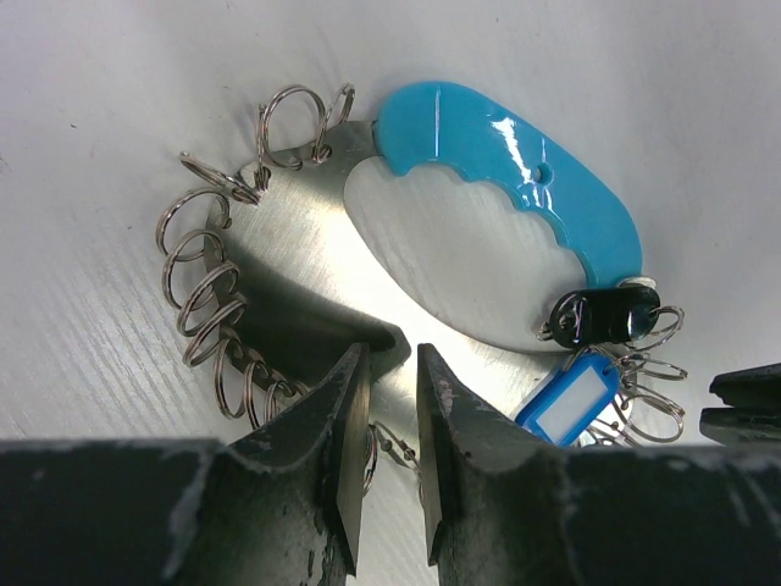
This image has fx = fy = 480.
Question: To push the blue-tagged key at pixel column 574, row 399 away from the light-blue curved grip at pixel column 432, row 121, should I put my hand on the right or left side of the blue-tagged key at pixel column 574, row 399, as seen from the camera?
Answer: Left.

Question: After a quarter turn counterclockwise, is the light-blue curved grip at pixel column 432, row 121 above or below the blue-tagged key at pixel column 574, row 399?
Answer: Below.

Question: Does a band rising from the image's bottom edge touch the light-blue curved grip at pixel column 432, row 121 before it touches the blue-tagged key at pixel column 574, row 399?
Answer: No.

